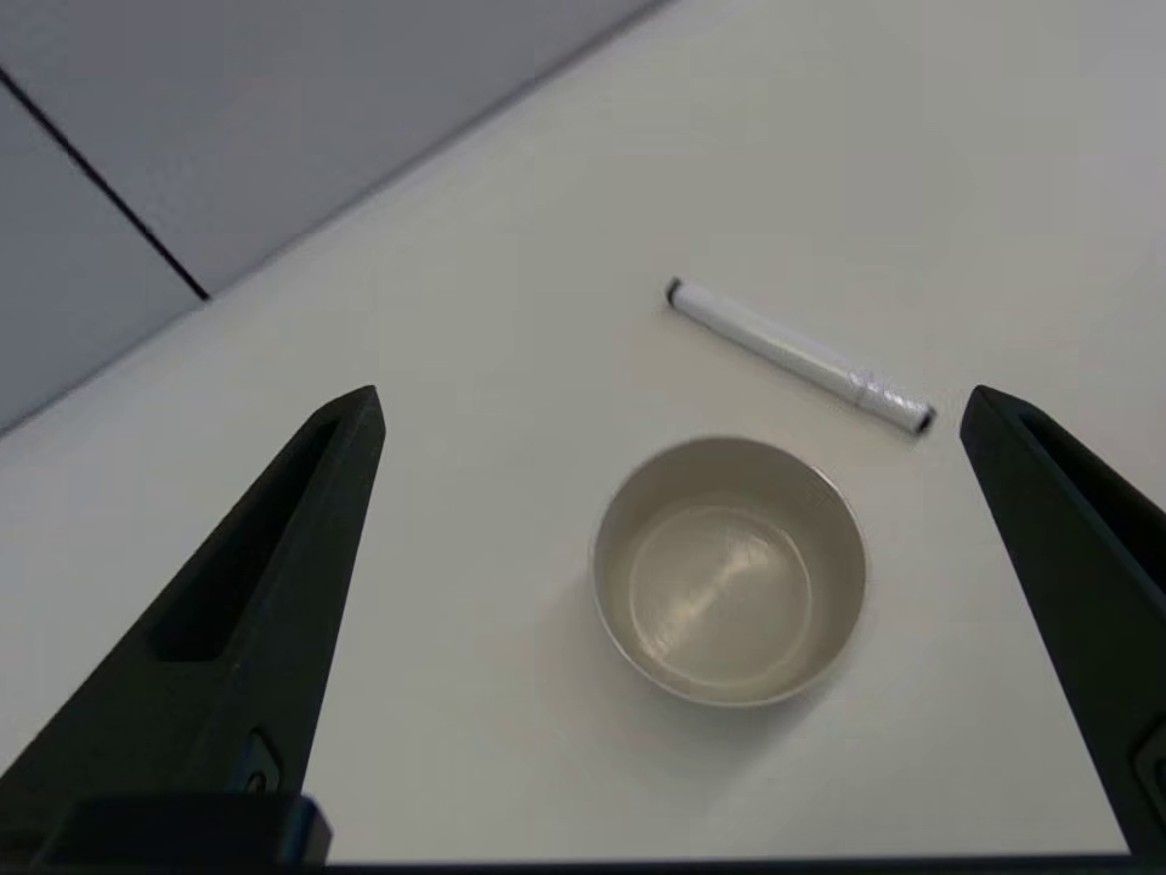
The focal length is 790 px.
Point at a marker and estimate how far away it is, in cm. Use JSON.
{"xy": [802, 355], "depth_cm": 40.7}
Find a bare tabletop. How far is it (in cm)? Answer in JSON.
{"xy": [1048, 182], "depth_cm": 45.0}
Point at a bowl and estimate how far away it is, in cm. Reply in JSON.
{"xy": [730, 573], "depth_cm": 36.7}
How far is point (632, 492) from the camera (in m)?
0.344
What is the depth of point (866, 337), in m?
0.418
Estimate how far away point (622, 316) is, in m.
0.435
